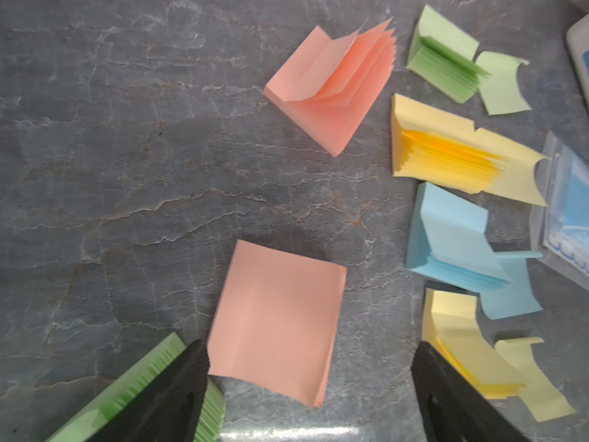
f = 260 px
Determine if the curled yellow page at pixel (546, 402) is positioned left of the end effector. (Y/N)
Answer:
N
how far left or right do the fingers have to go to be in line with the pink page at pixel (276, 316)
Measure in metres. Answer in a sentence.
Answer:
The sideways correction needed to align the end effector with the pink page at pixel (276, 316) is 0.019 m to the left.
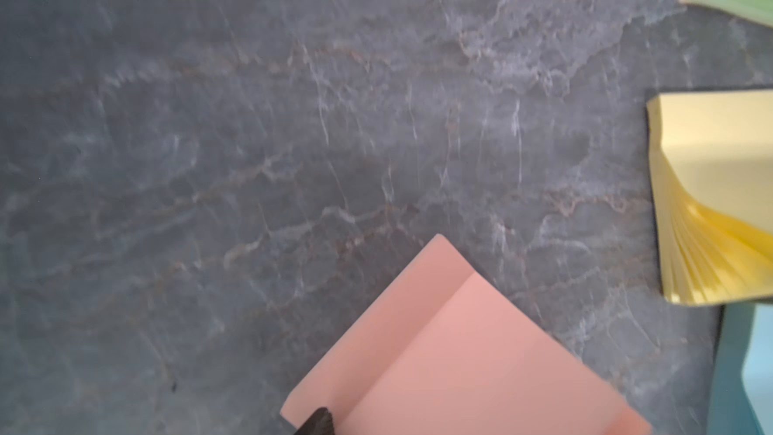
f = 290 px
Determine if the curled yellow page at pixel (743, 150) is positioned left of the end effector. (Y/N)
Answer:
N
